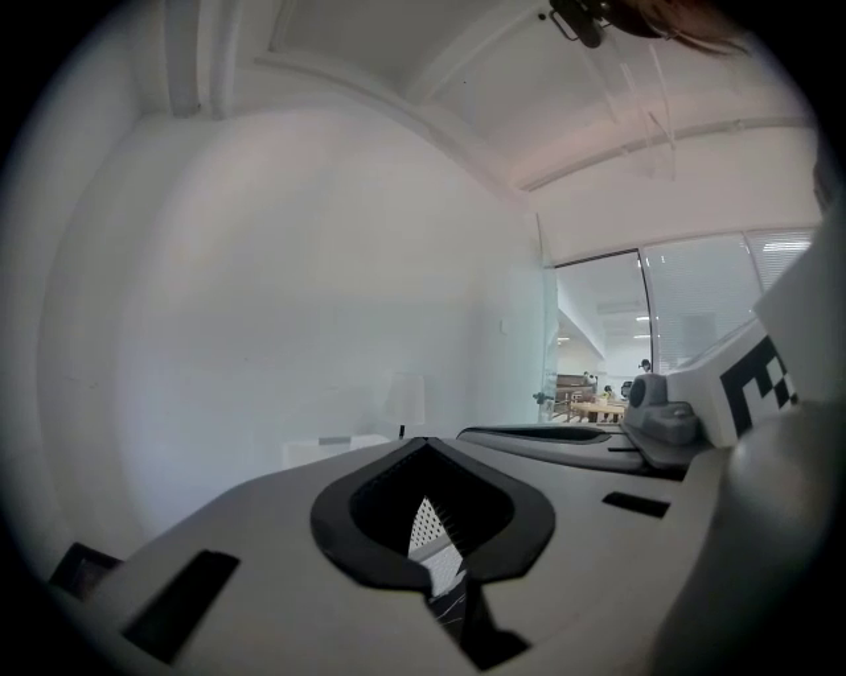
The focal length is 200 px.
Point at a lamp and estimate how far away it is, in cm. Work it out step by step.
Pixel: (403, 407)
Edge pixels: (404, 374), (404, 425)
Apparent size = 425 - 374 = 51 px
Real size: about 17.8 cm
Depth = focal length * real size / apparent size = 200 * 17.8 / 51 = 69.8 cm
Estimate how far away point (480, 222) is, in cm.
120.6
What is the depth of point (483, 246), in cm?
119.9
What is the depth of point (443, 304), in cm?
97.0
